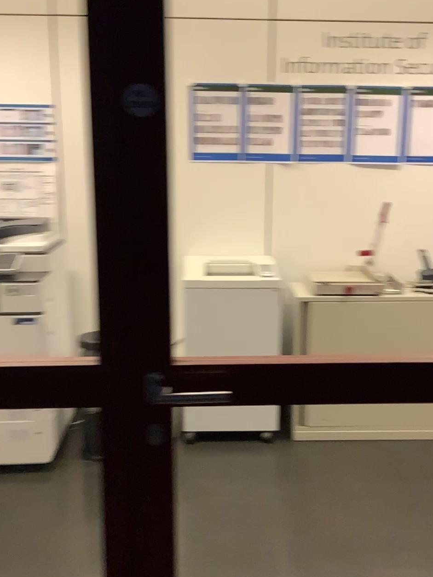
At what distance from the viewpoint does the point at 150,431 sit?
1513 millimetres

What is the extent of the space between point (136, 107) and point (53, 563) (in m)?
1.95

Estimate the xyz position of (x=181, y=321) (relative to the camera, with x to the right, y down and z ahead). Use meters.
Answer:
(-0.18, 0.17, 3.71)

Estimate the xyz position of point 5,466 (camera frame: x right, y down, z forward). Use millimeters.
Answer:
(-997, 842, 3485)

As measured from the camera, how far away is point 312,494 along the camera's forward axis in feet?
10.7

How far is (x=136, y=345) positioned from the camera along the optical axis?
57.7 inches

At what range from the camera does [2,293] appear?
3.38 metres

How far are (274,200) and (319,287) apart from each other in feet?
1.87

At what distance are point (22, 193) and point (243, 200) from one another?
3.85ft

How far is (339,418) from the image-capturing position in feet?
12.5

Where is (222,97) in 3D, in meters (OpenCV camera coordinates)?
(0.03, -1.02, 3.93)

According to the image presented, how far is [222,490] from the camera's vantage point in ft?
10.9

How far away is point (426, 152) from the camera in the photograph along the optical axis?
4033 millimetres

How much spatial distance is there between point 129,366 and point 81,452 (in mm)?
2240

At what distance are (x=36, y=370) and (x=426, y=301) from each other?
8.80 feet

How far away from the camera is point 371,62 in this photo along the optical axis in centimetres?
393

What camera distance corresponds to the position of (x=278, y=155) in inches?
158

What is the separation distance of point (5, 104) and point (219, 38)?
1.16 metres
